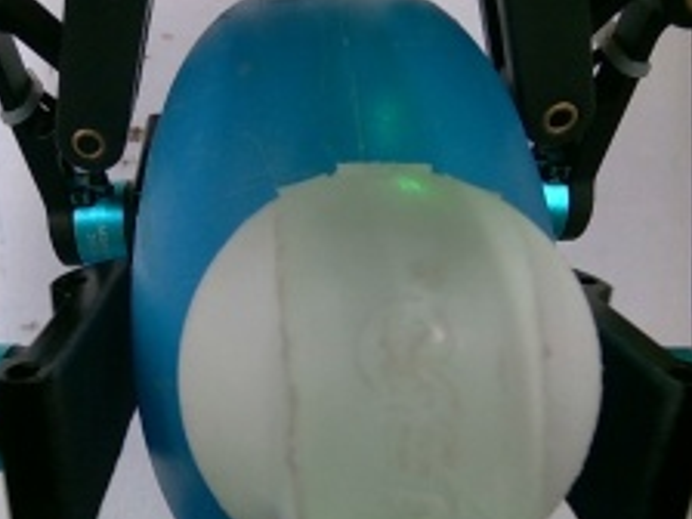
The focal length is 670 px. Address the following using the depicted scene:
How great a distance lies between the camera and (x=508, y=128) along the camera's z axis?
8.2 centimetres

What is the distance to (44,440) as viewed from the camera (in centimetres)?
6.7

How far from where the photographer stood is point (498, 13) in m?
0.108

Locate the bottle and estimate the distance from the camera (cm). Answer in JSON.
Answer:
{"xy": [304, 94], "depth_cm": 7.6}

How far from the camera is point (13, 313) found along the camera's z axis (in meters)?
0.274

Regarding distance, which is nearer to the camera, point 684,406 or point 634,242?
point 684,406

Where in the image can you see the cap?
(396, 400)

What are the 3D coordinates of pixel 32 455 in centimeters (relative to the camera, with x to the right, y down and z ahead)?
(-3.4, 2.1, 6.8)

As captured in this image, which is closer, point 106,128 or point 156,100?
point 106,128

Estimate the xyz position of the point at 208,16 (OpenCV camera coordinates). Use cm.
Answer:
(-5.9, -10.3, 28.6)

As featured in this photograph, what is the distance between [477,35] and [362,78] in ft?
0.794

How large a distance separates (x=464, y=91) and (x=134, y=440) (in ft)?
0.803

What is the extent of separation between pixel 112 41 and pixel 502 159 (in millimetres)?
55

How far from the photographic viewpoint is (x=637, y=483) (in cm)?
8.0

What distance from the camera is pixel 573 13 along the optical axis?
102mm

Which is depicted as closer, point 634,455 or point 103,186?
point 634,455

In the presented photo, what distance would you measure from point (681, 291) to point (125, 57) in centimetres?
28.1

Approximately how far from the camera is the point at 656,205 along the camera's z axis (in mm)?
308

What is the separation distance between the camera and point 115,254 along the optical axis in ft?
0.376
